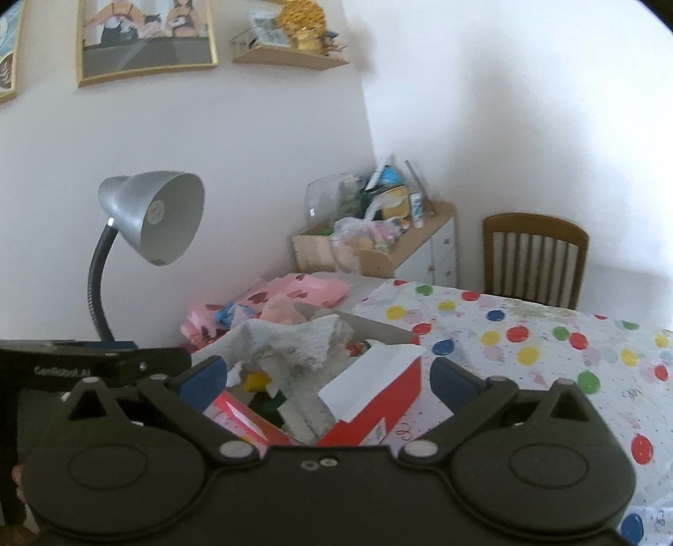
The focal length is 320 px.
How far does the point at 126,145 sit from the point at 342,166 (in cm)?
78.4

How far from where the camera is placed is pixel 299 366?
358 millimetres

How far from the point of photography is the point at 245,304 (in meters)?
0.79

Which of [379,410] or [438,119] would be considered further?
[438,119]

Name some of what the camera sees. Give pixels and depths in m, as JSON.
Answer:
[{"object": "silver gooseneck lamp", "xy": [155, 219], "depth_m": 0.382}, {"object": "red cardboard box", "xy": [378, 415], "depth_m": 0.338}, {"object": "grey fluffy cloth", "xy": [290, 346], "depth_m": 0.361}]

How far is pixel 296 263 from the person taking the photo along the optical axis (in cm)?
100.4

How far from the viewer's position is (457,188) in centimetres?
115.0

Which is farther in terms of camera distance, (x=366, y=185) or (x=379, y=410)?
(x=366, y=185)

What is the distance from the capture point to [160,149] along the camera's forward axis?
0.61 m

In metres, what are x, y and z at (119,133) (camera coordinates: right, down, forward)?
(-0.470, -0.339, 0.517)

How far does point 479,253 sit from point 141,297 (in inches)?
47.92

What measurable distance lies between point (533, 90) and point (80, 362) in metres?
1.30

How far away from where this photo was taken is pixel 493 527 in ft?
0.12

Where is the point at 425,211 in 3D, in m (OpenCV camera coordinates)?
(0.366, -0.291, 1.168)

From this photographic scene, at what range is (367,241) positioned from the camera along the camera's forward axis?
2.777 ft

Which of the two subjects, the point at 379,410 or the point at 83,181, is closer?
the point at 379,410

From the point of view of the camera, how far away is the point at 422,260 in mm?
948

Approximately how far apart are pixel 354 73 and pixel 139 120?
93.4cm
